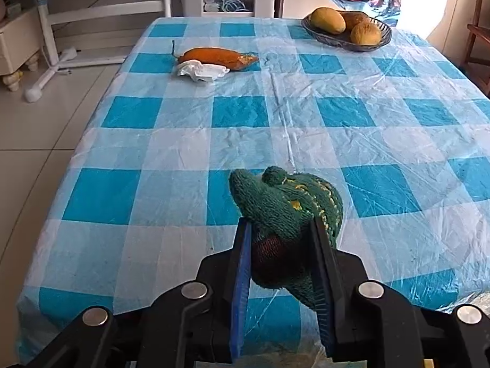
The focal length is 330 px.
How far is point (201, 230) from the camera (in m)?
0.212
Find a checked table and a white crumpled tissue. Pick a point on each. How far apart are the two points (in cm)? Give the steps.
Checked table: at (331, 119), depth ~ 32.7 cm
White crumpled tissue: at (201, 71), depth ~ 35.5 cm
Gap in the image plane ~ 15.0 cm
Depth gap = 35.5 - 32.7 = 2.8 cm
Distance = sqrt(gap in the image plane**2 + depth gap**2) = sqrt(15.0**2 + 2.8**2) = 15.3 cm
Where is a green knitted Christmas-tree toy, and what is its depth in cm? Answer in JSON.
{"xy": [289, 209], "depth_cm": 12.0}
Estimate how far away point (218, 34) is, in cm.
47.4
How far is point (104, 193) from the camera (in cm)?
22.5
